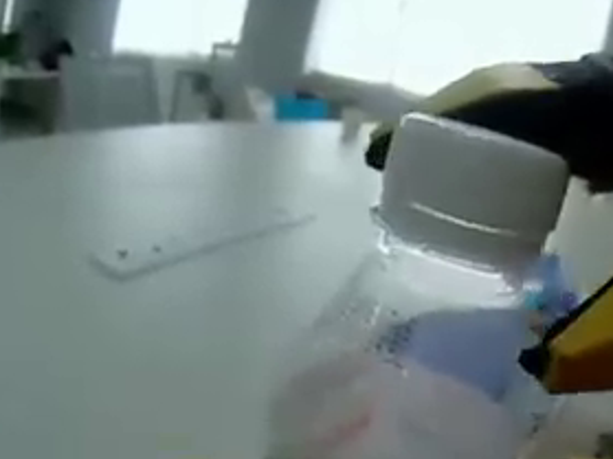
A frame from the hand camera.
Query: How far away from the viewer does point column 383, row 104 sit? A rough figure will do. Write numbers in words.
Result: nine feet
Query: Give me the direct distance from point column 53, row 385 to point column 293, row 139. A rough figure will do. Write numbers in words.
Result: three feet
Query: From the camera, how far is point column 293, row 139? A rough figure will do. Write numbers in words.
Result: four feet
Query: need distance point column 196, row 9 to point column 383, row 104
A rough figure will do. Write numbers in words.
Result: six feet
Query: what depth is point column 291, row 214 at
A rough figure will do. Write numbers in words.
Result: two feet
